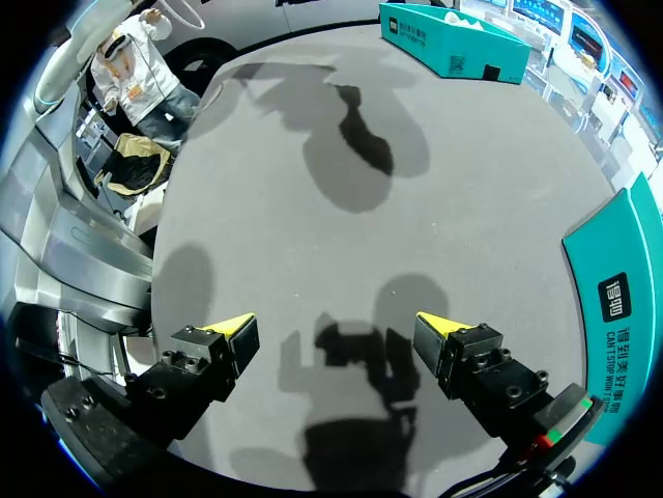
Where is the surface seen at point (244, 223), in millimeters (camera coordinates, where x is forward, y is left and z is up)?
(269, 119, 20)

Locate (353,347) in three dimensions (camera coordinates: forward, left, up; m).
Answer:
(0.193, -0.017, -0.104)

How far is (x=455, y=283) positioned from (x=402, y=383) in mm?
113

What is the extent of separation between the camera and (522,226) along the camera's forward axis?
20.5cm

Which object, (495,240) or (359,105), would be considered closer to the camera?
(495,240)

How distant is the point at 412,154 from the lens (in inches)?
10.63

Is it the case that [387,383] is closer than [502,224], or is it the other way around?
[387,383]

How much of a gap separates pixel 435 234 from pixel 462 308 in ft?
0.278

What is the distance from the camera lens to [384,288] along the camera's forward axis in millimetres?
211

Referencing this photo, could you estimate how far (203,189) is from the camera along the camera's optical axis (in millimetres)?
312

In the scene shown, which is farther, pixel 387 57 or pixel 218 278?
pixel 387 57

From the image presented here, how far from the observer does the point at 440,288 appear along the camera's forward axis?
20.1 cm

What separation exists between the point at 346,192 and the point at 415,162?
103mm

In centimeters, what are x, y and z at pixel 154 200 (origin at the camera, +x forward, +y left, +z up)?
(66.6, 74.6, 15.6)

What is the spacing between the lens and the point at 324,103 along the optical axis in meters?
0.347

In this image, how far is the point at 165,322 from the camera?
23.1 cm

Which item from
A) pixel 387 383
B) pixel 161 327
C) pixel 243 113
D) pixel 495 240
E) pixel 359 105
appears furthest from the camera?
pixel 243 113

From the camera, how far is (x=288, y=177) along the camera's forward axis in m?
0.286

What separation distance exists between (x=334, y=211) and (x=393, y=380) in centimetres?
19.4

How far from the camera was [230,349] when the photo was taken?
2.98 inches

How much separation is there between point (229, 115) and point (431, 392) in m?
0.590

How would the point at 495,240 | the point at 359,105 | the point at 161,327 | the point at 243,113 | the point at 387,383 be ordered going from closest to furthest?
the point at 387,383 < the point at 495,240 < the point at 161,327 < the point at 359,105 < the point at 243,113

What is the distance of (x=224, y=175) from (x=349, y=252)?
0.795ft
